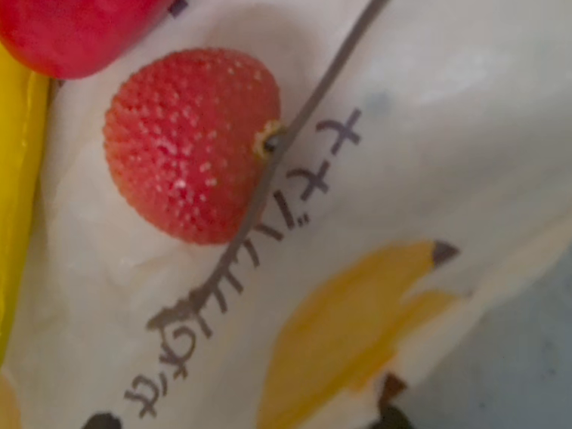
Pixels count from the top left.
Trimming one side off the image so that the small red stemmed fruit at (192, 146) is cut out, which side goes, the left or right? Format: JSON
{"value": "left"}
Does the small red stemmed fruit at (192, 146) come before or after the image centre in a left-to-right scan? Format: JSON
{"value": "before"}
